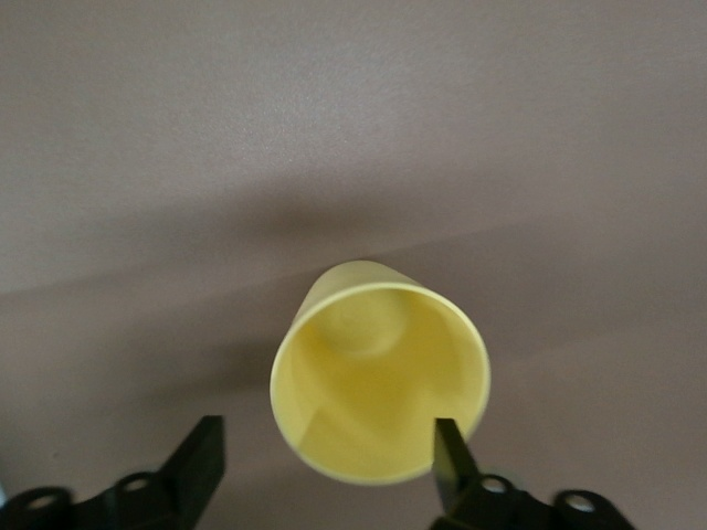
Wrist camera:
Comparing the cup at pixel (376, 377) with the spot at (653, 427), the object at greater depth is the spot at (653, 427).
The estimated depth of the spot at (92, 356) from the camera is 22 centimetres.
The picture puts the spot at (551, 137) at a depth of 21 centimetres.
